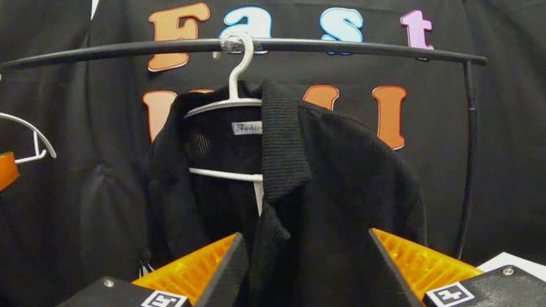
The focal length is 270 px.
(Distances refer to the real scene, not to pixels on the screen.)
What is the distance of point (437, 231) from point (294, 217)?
1.369m

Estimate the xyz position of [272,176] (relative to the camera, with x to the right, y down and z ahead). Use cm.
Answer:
(-0.1, 2.4, 24.2)

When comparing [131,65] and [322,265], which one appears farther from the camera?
[131,65]

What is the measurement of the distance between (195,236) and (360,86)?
99.9 cm

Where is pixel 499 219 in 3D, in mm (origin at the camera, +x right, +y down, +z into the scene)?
(1284, 525, 1067)

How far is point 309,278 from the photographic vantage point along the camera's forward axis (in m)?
0.277

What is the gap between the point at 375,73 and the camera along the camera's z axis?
3.524ft

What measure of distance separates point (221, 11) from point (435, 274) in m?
1.271

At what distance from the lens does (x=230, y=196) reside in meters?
0.379

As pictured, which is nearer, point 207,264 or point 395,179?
point 207,264

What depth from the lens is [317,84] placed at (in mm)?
1067

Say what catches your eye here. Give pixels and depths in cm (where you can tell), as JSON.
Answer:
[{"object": "rail", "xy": [234, 47], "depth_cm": 31.4}, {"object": "black jacket", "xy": [307, 205], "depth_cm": 27.4}, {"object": "white hanger", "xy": [234, 94]}]

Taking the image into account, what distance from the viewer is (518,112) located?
95.1 centimetres

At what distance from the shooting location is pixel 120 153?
1.128 m

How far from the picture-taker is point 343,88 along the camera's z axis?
1078 millimetres

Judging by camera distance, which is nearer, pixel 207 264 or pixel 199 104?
pixel 207 264

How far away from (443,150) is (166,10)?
161.8 centimetres

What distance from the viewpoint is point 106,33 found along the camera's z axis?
101.0cm
